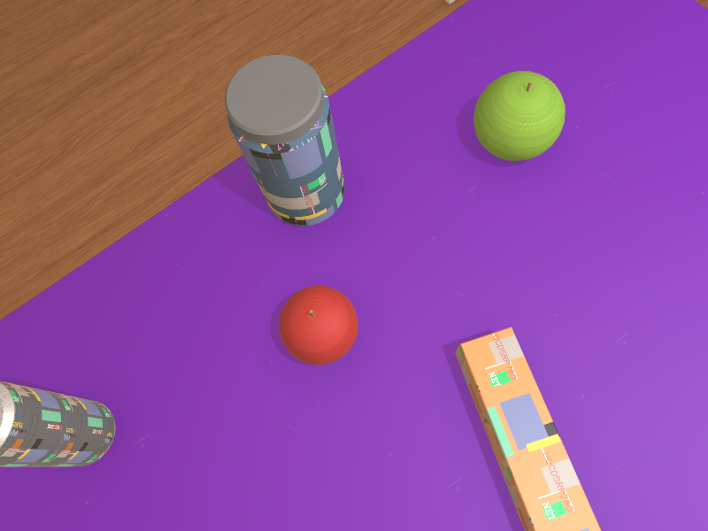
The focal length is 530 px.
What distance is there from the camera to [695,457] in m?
0.406

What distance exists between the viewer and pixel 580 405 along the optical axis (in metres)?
0.426

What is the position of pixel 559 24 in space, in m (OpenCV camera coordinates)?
(0.221, -0.259, 0.564)

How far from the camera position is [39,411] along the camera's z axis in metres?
0.352

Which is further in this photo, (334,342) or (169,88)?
(169,88)

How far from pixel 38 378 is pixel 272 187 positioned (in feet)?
0.895

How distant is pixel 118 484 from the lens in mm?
432

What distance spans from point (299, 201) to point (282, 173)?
48mm

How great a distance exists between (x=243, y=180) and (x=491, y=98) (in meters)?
0.247

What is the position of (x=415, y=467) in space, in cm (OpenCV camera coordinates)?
(4.9, 16.1, 41.9)

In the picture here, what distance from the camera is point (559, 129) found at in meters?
0.465

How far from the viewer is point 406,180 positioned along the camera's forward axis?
20.13 inches

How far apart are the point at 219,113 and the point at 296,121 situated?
47.72 inches

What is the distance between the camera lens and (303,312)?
410 millimetres

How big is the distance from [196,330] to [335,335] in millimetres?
144

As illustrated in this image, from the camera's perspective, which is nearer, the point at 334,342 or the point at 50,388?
the point at 334,342

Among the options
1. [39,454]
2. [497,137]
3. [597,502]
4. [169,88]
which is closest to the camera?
[39,454]

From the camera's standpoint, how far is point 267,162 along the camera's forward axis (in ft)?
1.292

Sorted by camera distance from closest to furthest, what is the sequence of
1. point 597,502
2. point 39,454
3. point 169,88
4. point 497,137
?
point 39,454 → point 597,502 → point 497,137 → point 169,88

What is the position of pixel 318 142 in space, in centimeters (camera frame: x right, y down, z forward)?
(-2.7, -9.2, 39.1)

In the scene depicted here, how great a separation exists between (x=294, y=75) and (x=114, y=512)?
0.371m

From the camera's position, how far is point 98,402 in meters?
0.452

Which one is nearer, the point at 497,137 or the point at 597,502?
the point at 597,502
